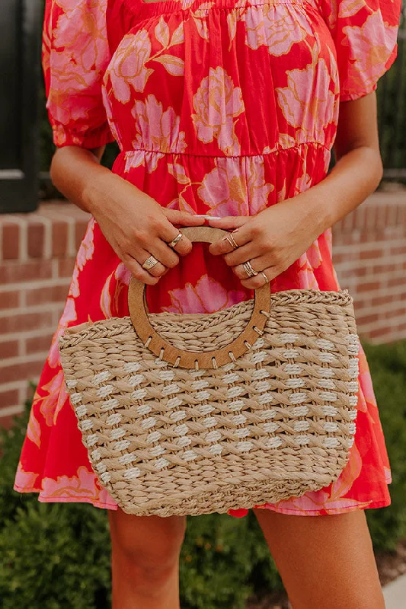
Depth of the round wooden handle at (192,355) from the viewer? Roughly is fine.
1.4 metres

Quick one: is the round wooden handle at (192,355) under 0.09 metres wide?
no

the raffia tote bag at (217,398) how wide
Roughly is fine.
0.4 metres

